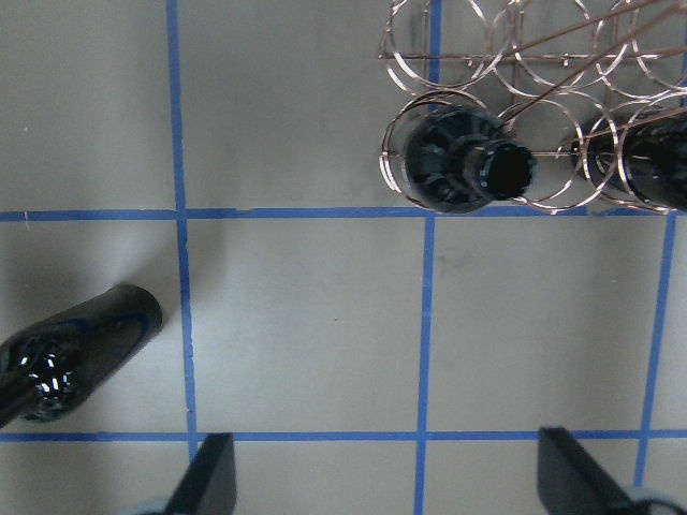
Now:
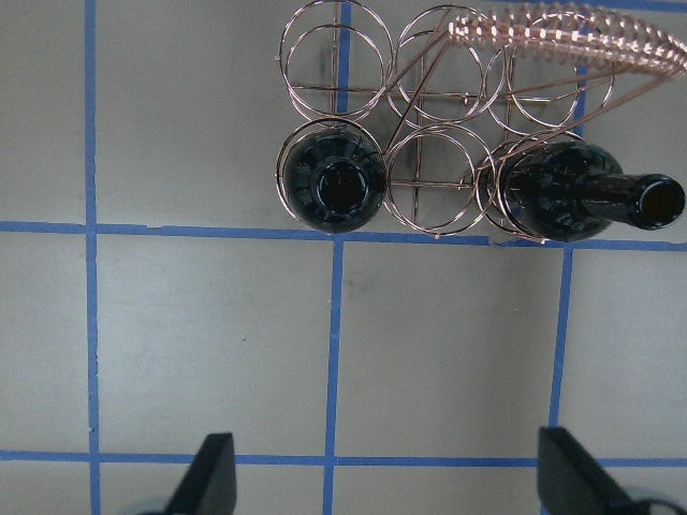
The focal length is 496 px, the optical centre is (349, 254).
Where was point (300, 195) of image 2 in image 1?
[425, 177]
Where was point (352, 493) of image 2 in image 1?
[446, 466]
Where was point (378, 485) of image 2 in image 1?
[471, 459]
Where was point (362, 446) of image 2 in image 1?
[455, 422]
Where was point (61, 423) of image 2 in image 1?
[160, 405]
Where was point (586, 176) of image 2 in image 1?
out of view
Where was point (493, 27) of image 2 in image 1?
out of view
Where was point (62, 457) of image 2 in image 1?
[162, 437]
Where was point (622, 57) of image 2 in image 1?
out of view
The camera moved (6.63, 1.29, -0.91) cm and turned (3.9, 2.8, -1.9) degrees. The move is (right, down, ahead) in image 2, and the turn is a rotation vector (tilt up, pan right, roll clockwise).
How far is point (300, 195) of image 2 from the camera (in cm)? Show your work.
Same point in image 1: (425, 177)
Lens distortion: small
With the camera's turn undone = (425, 177) rotated by (-3.9, -2.8, 1.9) degrees = (402, 214)
Parallax in x = 402 - 300 = 102 px
Pixels from centre = 402 - 349 = 53 px
Depth = (focal length * move right - pixels from centre * move ahead) / parallax = (496 * 6.63 - 53 * (-0.91)) / 102 = (3288.48 - (-48.23)) / 102 = 3336.71 / 102 = 32.7 cm
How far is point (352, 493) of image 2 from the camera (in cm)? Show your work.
Same point in image 1: (446, 466)
Lens distortion: small
With the camera's turn undone = (446, 466) rotated by (-3.9, -2.8, 1.9) degrees = (416, 508)
Parallax in x = 416 - 352 = 64 px
Pixels from centre = 416 - 349 = 67 px
Depth = (focal length * move right - pixels from centre * move ahead) / parallax = (496 * 6.63 - 67 * (-0.91)) / 64 = (3288.48 - (-60.97)) / 64 = 3349.45 / 64 = 52.3 cm
